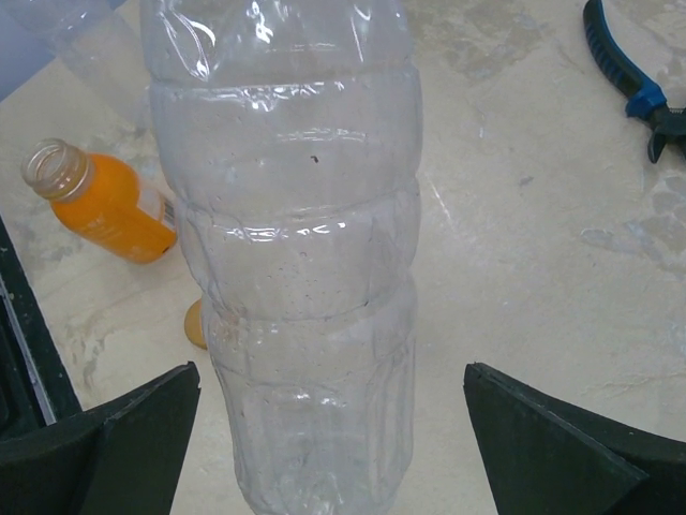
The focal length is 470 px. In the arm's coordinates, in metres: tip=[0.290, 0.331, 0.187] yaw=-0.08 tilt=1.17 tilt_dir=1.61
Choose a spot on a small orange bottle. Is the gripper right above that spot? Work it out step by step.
Small orange bottle: at (107, 204)
Where the gripper would land: (401, 425)
Error right in the picture ≈ -0.186 m
Error up in the picture ≈ 0.144 m
Picture right, in the arm's axes = (cos(yaw), sin(yaw)) = (cos(-0.08), sin(-0.08)) = (0.997, -0.080)
Picture up, in the arm's axes = (-sin(yaw), cos(yaw)) = (0.080, 0.997)
Move = error right × picture right + error up × picture up = -0.186 × (0.997, -0.080) + 0.144 × (0.080, 0.997) = (-0.174, 0.158) m
Target = tip + move = (0.290, 0.331) + (-0.174, 0.158) = (0.116, 0.489) m
Distance to move = √((-0.174)² + 0.158²) = 0.235 m
Lined up (within 0.02 m)? 0.235 ≥ 0.02, so no
